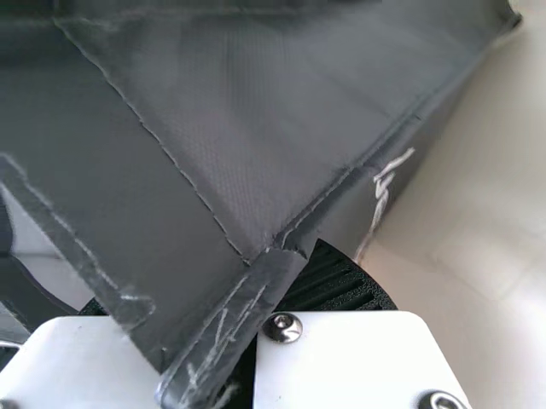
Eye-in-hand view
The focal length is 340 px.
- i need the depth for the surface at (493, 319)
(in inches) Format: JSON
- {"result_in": 8.7}
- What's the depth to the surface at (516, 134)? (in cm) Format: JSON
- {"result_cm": 26.8}
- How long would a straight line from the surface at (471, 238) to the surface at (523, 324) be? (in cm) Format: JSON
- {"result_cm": 6.8}
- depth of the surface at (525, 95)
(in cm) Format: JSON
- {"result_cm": 27.8}
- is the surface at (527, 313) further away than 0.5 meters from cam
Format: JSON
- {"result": false}
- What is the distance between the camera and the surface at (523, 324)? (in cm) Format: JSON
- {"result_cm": 20.9}
